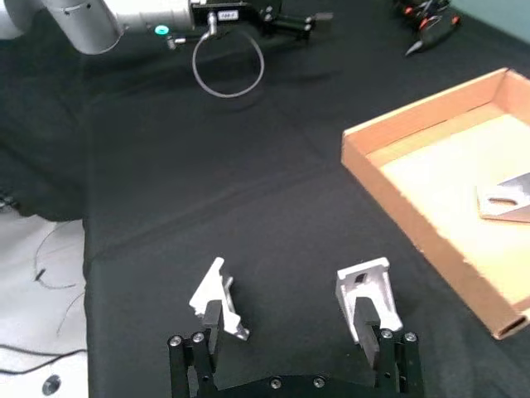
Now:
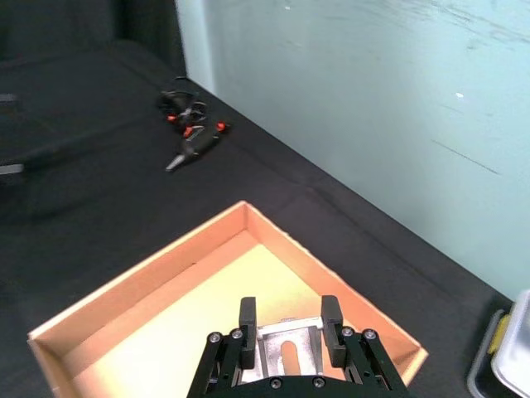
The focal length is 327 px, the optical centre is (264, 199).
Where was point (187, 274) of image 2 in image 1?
[438, 127]
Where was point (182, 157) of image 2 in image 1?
[421, 43]
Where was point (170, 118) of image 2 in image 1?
[407, 10]
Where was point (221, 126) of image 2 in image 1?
[455, 20]
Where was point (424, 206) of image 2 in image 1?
out of view
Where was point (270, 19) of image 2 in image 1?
out of view
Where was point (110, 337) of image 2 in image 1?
[380, 157]
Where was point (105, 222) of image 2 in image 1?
[357, 87]
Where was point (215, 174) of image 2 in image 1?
[451, 61]
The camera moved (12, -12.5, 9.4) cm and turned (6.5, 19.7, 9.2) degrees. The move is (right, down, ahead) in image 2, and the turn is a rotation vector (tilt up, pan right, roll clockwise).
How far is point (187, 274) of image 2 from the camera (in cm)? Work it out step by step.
In image 1: (438, 127)
Lens distortion: small
Without the rotation = (438, 127) rotated by (-6.5, -19.7, -9.2) degrees = (301, 155)
Disparity in y = 155 - 274 = -119 px
Pixels from centre = 155 - 199 = -44 px
Depth = (focal length * move down - pixels from centre * move ahead) / disparity = (327 * (-12.5) - (-44) * 9.4) / (-119) = (-4087.5 - (-413.6)) / (-119) = -3673.9 / (-119) = 30.9 cm
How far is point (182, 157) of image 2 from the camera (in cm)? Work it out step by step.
In image 1: (421, 43)
Lens distortion: small
Without the rotation = (421, 43) rotated by (-6.5, -19.7, -9.2) degrees = (274, 85)
Disparity in x = 274 - 182 = 92 px
Pixels from centre = 274 - 264 = 10 px
Depth = (focal length * move right - pixels from centre * move ahead) / disparity = (327 * 12 - 10 * 9.4) / 92 = (3924 - 94) / 92 = 3830 / 92 = 41.6 cm
